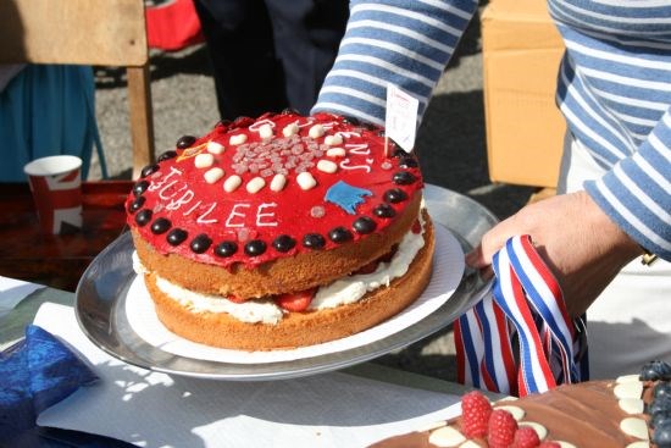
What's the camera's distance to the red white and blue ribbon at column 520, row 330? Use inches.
about 43.9 in
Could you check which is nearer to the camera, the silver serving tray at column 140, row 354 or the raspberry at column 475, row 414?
the raspberry
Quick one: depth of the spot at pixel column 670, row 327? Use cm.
about 131.8 cm
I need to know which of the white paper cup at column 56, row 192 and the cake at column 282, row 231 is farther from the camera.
the white paper cup
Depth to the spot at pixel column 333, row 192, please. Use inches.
about 45.2 in
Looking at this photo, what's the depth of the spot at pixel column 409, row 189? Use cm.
about 117.7 cm
